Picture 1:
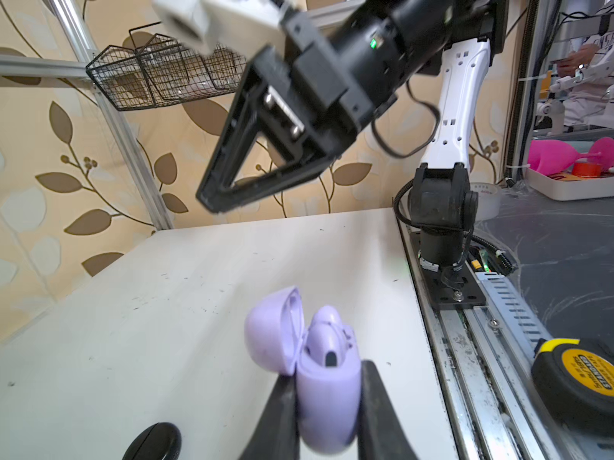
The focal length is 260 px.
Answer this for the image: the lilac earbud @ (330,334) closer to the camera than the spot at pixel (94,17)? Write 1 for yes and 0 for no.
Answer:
1
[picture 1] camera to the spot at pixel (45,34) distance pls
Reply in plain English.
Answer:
62.7 centimeters, roughly.
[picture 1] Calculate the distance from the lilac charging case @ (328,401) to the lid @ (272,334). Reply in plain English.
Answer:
Around 2.3 centimeters, point to point.
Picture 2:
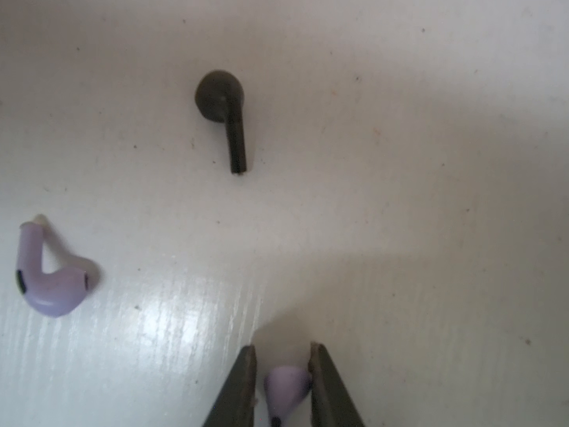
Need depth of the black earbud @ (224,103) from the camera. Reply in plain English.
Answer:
8.5 centimeters.
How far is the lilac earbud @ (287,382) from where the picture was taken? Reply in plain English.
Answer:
Maybe 9.3 centimeters.
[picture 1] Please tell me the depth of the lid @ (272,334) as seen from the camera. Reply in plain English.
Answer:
It's 7.9 centimeters away.
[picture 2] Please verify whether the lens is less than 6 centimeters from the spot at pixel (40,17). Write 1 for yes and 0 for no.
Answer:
0
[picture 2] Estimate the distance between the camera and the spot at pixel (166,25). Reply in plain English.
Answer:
I'd estimate 9.5 centimeters.
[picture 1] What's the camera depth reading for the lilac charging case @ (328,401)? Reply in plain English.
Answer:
Its depth is about 7.1 centimeters.
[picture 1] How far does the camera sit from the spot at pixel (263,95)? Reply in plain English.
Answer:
The depth is 14.6 centimeters.
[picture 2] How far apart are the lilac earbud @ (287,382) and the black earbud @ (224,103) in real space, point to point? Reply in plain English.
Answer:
The distance is about 9.1 centimeters.
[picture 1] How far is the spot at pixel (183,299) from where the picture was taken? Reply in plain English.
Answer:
Its depth is about 48.4 centimeters.
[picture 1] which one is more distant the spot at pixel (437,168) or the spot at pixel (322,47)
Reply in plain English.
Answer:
The spot at pixel (437,168) lies farther out.
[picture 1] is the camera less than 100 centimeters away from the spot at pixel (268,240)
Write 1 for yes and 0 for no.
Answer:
1
